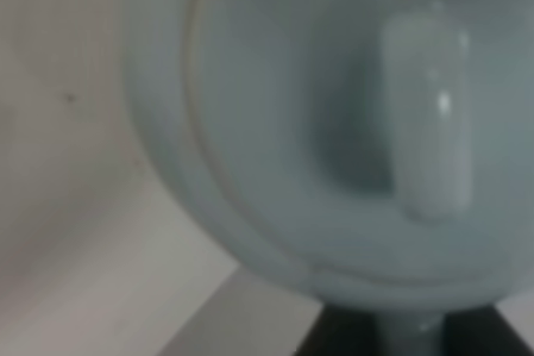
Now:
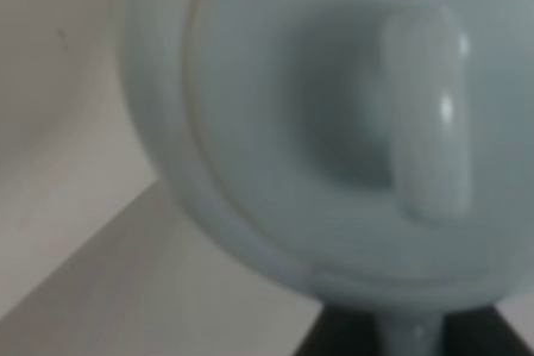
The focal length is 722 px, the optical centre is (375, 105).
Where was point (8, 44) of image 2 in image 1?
[92, 176]
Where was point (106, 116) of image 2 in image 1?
[183, 219]
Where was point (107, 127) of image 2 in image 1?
[185, 229]
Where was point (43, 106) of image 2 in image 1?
[126, 221]
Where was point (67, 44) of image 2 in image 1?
[143, 166]
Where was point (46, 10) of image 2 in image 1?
[123, 142]
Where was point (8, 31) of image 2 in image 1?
[91, 166]
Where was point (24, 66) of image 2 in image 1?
[107, 191]
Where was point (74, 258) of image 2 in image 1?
[165, 346]
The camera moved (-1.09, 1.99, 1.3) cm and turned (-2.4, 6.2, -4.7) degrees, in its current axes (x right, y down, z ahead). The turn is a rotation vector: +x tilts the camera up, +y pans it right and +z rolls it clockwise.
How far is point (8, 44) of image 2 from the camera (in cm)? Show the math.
In image 1: (92, 176)
Lens distortion: too large to triangulate
Depth by eye ≈ 19.0 cm
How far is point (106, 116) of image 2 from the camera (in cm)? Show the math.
In image 1: (183, 219)
Lens distortion: small
Without the rotation = (183, 219) rotated by (2.4, -6.2, 4.7) degrees = (90, 172)
Parallax in y = 172 - 116 = 56 px
Pixels from centre = 172 - 105 = 67 px
Depth = (focal length · move down - pixels from centre · move ahead) / parallax = (722 · 1.99 - 67 · 1.3) / 56 = (1436.78 - 87.1) / 56 = 1349.68 / 56 = 24.1 cm
